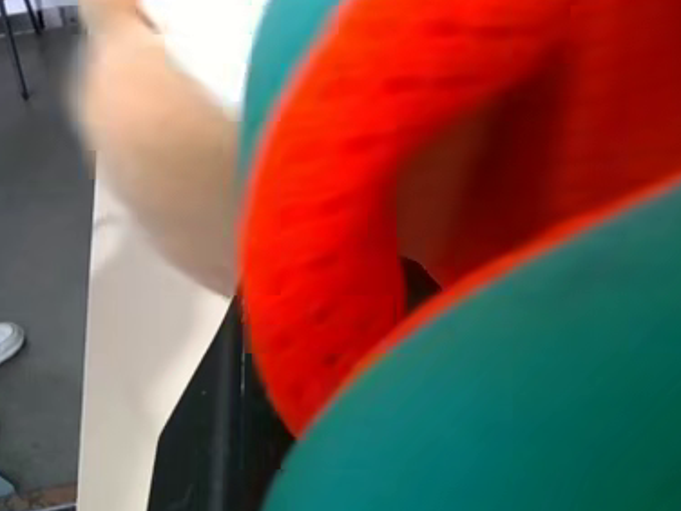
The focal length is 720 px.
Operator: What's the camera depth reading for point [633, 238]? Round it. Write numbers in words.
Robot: Six centimetres.
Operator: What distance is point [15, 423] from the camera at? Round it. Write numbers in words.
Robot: Ninety-eight centimetres.
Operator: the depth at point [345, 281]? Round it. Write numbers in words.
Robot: Six centimetres.
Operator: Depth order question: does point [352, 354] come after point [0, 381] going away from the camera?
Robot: No.
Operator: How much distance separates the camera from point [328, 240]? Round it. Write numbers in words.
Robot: Six centimetres.
